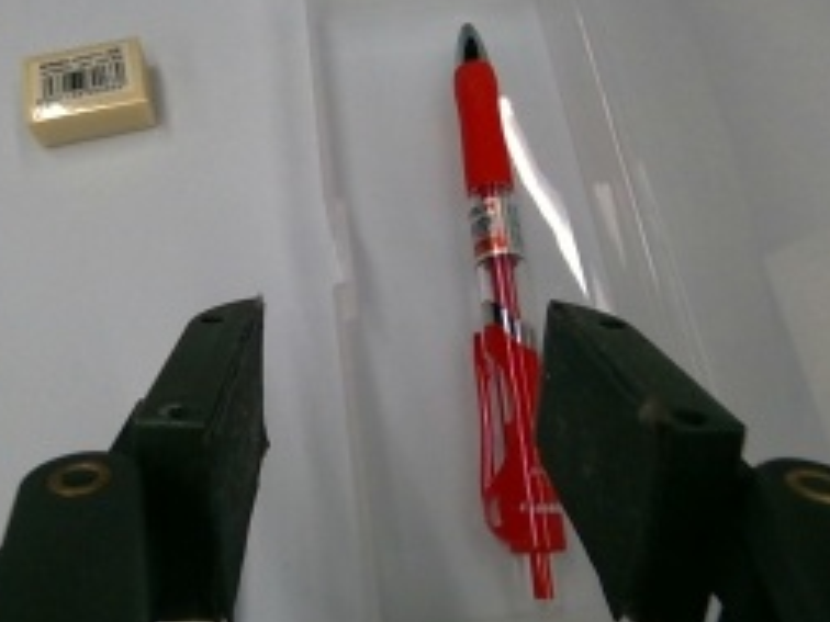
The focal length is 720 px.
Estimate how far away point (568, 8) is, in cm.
21.1
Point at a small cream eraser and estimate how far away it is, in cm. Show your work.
Location: (87, 100)
Edges: (23, 104), (146, 81)
Apparent size = sqrt((146 - 23)**2 + (104 - 81)**2) = 125 px
Physical size ~ 3.3 cm
Distance from the camera = focal length * physical size / apparent size = 720 * 3.3 / 125 = 19.0 cm
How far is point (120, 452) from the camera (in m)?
0.075
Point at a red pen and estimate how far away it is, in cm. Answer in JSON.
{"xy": [525, 515], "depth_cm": 14.8}
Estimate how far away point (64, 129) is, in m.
0.192
